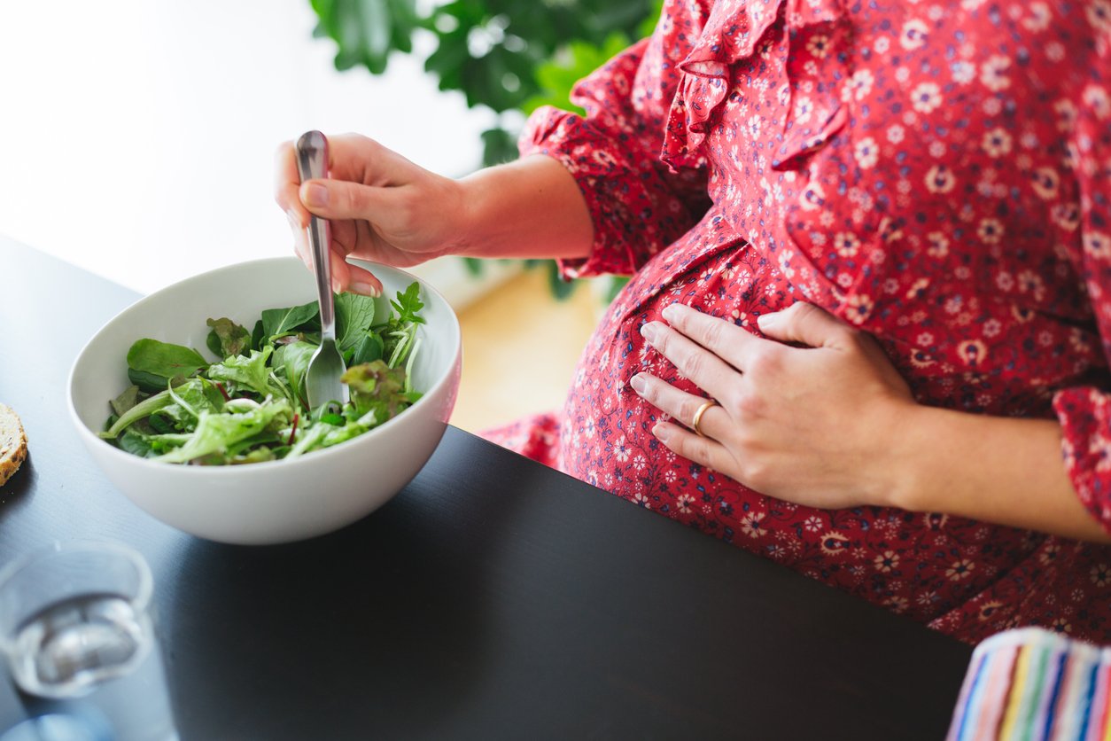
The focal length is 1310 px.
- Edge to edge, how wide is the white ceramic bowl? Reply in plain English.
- 210mm
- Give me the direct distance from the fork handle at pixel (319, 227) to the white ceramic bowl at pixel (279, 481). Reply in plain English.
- Roughly 191mm.
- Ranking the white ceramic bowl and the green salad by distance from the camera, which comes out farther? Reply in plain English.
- Farther: the green salad
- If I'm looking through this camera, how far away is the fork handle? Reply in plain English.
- Estimated at 816mm.
